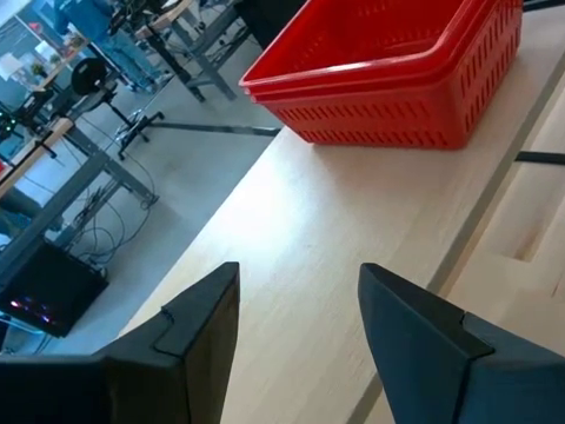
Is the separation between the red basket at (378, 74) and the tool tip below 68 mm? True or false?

False.

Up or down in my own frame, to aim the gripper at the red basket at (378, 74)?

Up.

